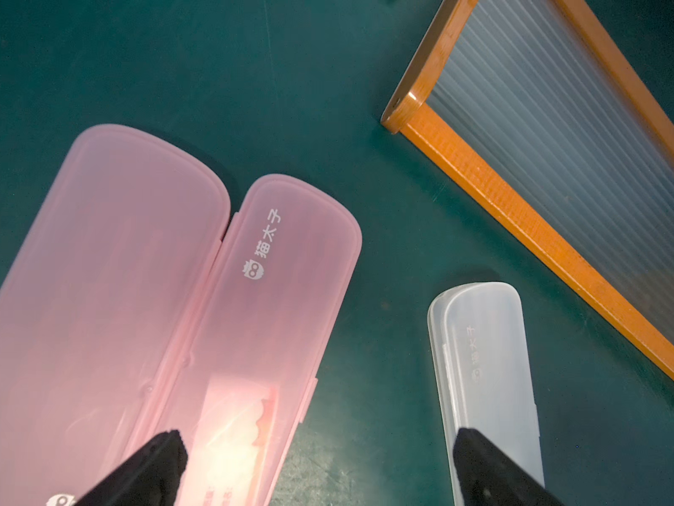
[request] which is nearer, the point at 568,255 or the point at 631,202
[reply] point at 568,255
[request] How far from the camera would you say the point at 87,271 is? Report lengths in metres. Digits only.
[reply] 0.133
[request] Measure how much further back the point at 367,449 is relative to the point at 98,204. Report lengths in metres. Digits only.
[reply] 0.045
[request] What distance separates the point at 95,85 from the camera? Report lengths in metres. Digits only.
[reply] 0.143
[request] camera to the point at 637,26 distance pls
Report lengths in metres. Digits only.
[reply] 0.306
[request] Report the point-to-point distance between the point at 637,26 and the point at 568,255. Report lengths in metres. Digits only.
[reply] 0.240
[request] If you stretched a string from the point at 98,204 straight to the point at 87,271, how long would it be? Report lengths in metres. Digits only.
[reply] 0.032
